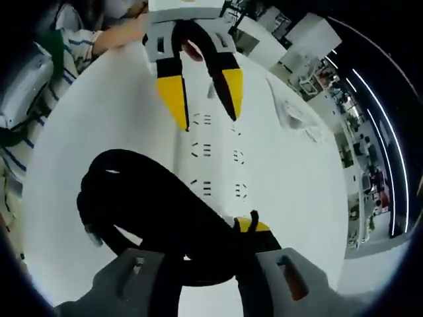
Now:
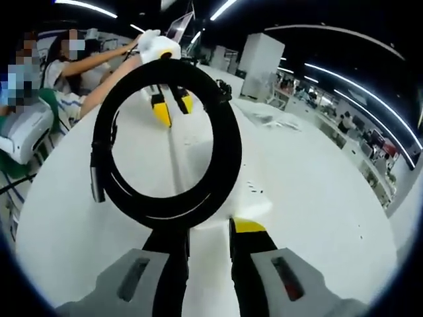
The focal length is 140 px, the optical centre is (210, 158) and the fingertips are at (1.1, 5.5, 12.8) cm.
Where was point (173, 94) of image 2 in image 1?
[206, 60]
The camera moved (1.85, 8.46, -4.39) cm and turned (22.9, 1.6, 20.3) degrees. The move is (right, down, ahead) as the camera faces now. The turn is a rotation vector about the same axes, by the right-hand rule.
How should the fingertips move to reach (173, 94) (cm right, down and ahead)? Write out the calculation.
In image 1: (206, 60)
Lens distortion: significant, but it mostly cancels in the depth
Corrected for the turn = (206, 60) rotated by (-22.9, -1.6, -20.3) degrees = (183, 133)
Shift in y = 133 - 94 = 39 px
Pixels from centre = 133 - 158 = -25 px
Depth = (focal length * move down - pixels from centre * move ahead) / shift = (140 * 8.46 - (-25) * (-4.39)) / 39 = (1184.4 - 109.75) / 39 = 1074.65 / 39 = 27.6 cm
Right of the camera ~ -8.0 cm
Down from the camera ~ -13.9 cm
From the fingertips = (right, down, depth) - fingertips = (-8.0, -13.9, 27.6) - (1.1, 5.5, 12.8) = (-9.1, -19.4, 14.8) cm
Between the fingers? no
